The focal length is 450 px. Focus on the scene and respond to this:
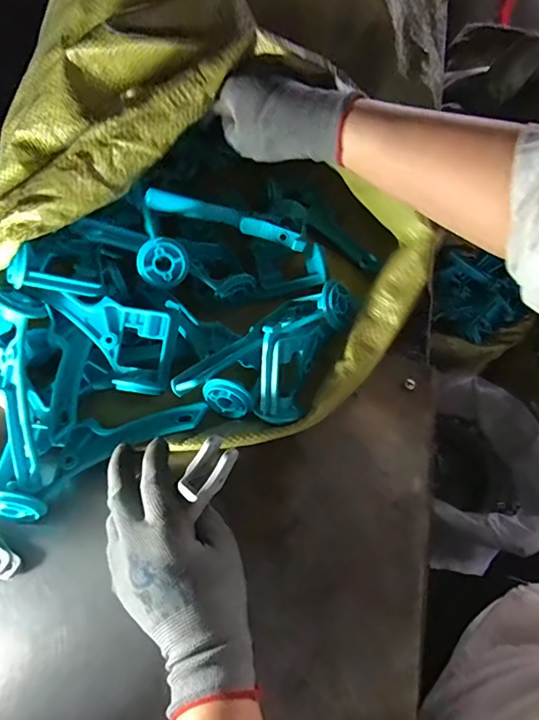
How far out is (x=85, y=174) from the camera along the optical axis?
0.358 m

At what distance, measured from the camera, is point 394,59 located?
21.23 inches

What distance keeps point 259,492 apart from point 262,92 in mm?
324

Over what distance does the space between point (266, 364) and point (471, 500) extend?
562mm

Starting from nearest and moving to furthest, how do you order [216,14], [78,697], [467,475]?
1. [78,697]
2. [216,14]
3. [467,475]

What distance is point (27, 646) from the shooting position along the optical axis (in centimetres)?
31.5

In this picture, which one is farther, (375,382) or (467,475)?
(467,475)

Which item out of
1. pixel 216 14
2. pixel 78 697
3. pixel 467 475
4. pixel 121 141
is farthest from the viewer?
pixel 467 475

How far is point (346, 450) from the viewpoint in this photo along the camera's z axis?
15.92 inches

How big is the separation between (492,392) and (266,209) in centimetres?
45.3

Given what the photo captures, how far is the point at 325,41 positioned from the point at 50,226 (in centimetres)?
36.7

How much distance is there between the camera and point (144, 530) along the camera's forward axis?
11.47 inches

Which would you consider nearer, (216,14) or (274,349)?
(274,349)

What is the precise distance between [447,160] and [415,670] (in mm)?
359

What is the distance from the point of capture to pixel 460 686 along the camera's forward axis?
0.349 metres

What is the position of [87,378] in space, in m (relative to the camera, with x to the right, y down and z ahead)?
(-0.163, 0.017, 0.403)

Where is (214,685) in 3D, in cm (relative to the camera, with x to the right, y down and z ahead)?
(-3.2, 18.9, 26.2)

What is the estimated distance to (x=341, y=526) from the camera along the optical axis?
0.363 metres

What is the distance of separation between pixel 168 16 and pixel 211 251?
21.8 cm

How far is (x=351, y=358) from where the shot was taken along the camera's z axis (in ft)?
1.239

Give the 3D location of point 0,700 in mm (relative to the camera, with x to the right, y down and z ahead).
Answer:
(-178, 225, 298)

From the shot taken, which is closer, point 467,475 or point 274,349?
point 274,349

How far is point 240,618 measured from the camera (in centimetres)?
29.3
